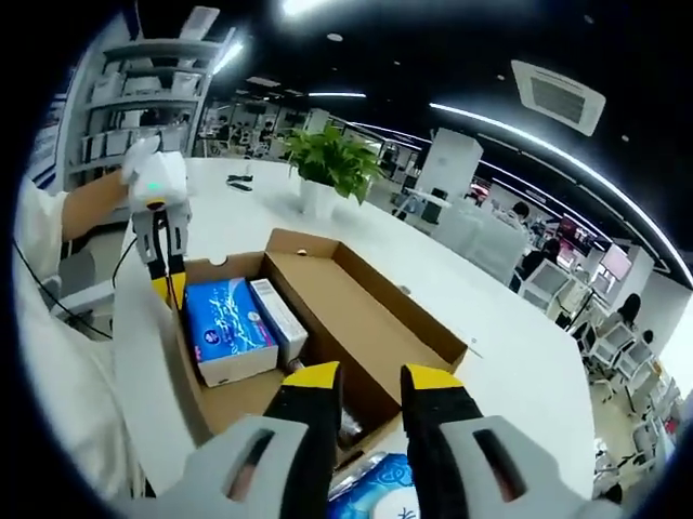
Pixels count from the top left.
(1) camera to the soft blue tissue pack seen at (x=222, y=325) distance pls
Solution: 216 mm
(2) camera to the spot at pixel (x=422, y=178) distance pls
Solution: 5221 mm
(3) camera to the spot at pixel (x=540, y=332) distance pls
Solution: 604 mm
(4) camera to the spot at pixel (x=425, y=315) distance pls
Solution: 329 mm
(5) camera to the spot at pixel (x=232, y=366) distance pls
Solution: 200 mm
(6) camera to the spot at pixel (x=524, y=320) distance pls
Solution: 639 mm
